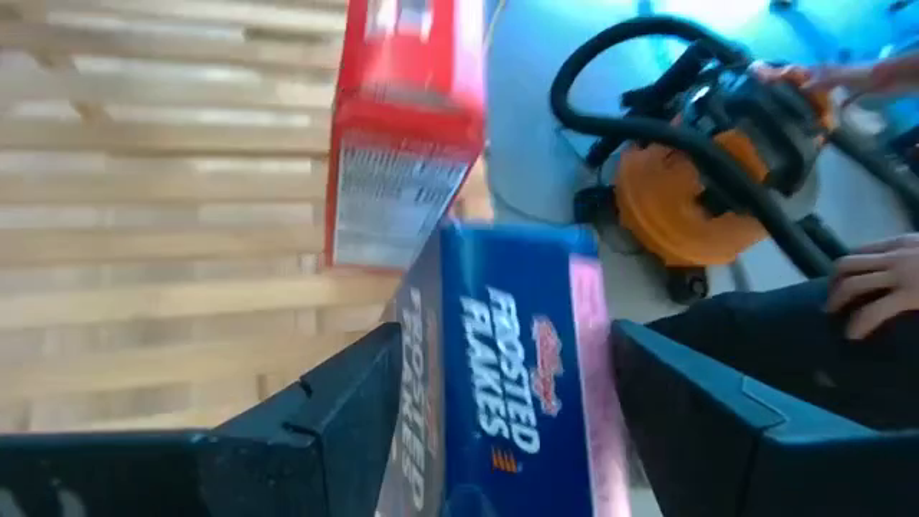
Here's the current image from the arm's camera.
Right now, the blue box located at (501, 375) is 2.1cm from the gripper tips.
